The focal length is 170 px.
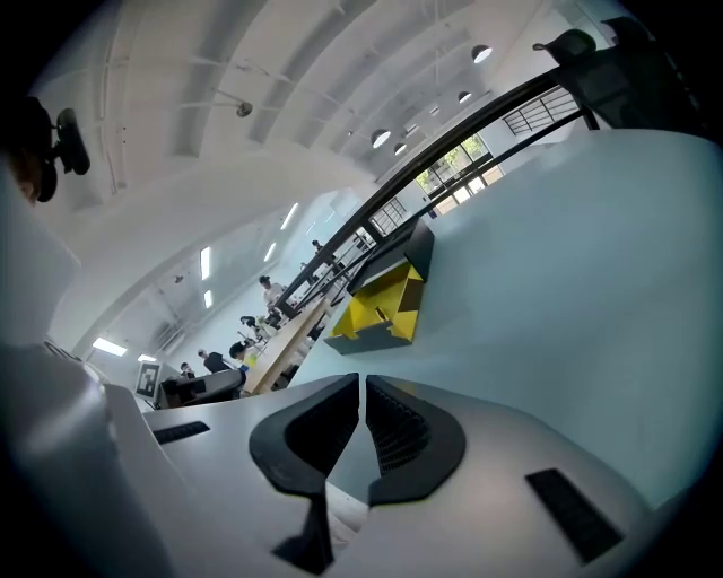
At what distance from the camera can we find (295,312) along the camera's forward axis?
1937 mm

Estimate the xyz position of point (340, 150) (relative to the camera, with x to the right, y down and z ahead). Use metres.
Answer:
(-0.658, -4.401, 4.527)

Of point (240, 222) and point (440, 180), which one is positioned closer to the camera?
point (240, 222)

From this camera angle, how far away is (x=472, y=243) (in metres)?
0.32

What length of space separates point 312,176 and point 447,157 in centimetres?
564.7

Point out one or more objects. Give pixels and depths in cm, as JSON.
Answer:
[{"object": "box", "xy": [384, 299], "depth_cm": 41.2}]

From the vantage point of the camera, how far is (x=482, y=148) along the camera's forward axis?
15.564 feet

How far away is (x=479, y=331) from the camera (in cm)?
17.4

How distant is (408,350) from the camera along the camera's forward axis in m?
0.24

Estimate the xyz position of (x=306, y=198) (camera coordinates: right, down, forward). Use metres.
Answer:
(-1.106, -1.844, 3.131)

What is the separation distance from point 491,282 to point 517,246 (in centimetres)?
8.5

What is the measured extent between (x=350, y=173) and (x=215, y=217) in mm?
4498

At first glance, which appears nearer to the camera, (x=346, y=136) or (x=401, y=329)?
(x=401, y=329)

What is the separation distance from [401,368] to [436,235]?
42.6 centimetres

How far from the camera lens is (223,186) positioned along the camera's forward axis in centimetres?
181.8

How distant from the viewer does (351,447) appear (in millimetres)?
168

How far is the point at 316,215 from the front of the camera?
5410mm

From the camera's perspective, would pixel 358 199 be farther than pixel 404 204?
No
